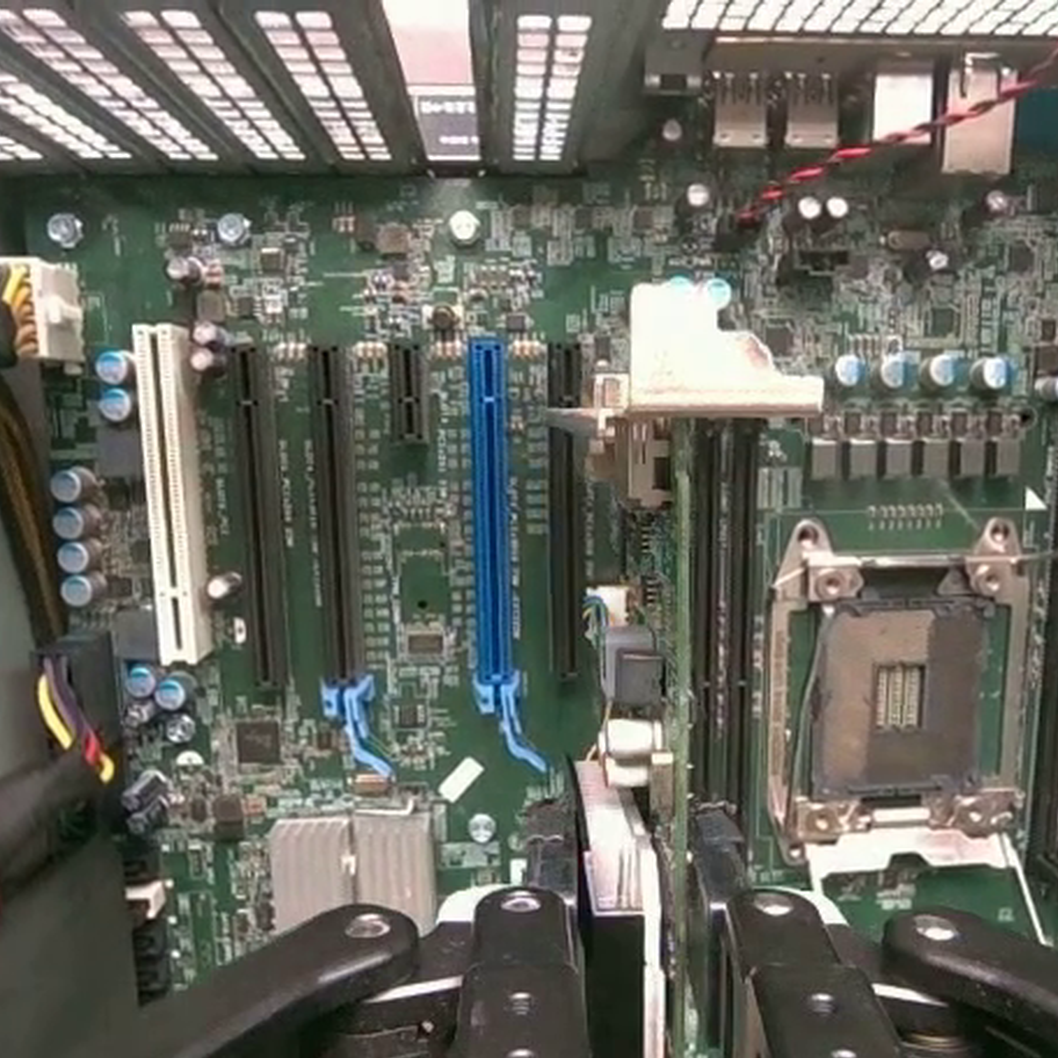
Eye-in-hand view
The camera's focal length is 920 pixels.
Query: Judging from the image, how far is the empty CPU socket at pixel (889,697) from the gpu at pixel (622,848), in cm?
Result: approx 15.4 cm
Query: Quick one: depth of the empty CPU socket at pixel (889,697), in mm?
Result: It's roughly 264 mm from the lens.
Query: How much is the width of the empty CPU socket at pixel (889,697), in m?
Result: Close to 0.049 m.
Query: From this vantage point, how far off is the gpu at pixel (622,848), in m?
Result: Depth: 0.136 m.
